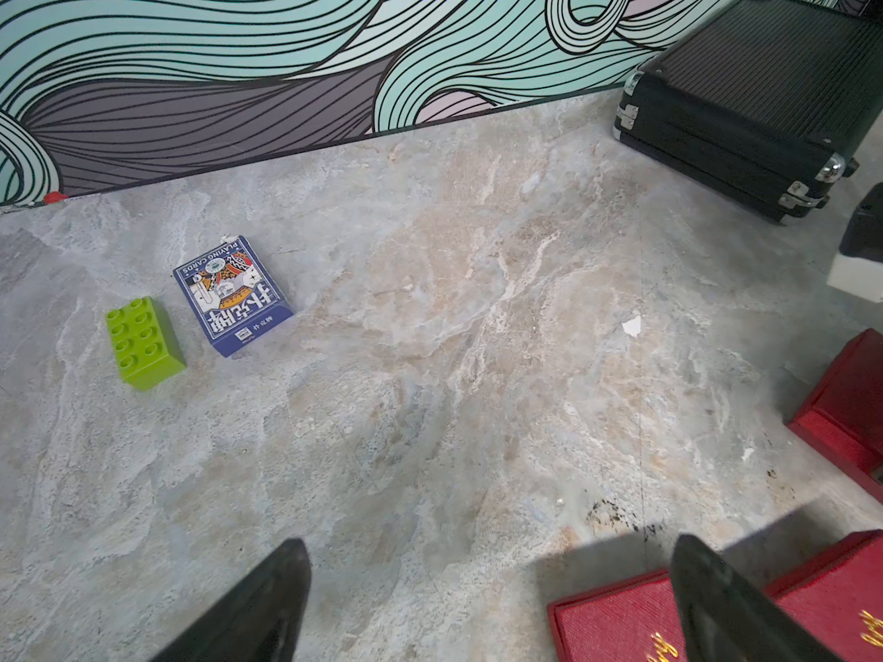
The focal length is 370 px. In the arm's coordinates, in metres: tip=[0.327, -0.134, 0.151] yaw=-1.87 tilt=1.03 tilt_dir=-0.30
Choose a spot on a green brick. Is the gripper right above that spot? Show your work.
Green brick: at (137, 325)
Spot straight below the gripper: (491, 571)
Offset right in the image ≈ -0.269 m
Offset up in the image ≈ 0.152 m
Image right, in the arm's axes = (cos(yaw), sin(yaw)) = (cos(-1.87), sin(-1.87)) = (-0.295, -0.956)
Image up, in the arm's axes = (-sin(yaw), cos(yaw)) = (0.956, -0.295)
Move = offset right × image right + offset up × image up = -0.269 × (-0.295, -0.956) + 0.152 × (0.956, -0.295) = (0.225, 0.212) m
Goal = tip + move = (0.327, -0.134) + (0.225, 0.212) = (0.552, 0.078) m
Length of the move = √(0.225² + 0.212²) = 0.309 m
Lined up (within 0.02 m)? 0.309 ≥ 0.02, so no
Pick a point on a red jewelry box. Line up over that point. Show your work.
Red jewelry box: at (861, 598)
Spot straight below the gripper: (491, 571)
Offset right in the image ≈ 0.182 m
Offset up in the image ≈ -0.014 m
Image right, in the arm's axes = (cos(yaw), sin(yaw)) = (cos(-1.87), sin(-1.87)) = (-0.295, -0.956)
Image up, in the arm's axes = (-sin(yaw), cos(yaw)) = (0.956, -0.295)
Move = offset right × image right + offset up × image up = 0.182 × (-0.295, -0.956) + (-0.014) × (0.956, -0.295) = (-0.067, -0.170) m
Goal = tip + move = (0.327, -0.134) + (-0.067, -0.170) = (0.260, -0.304) m
Length of the move = √((-0.067)² + (-0.170)²) = 0.183 m
Lined up before the move (within 0.02 m)? 0.183 ≥ 0.02, so no
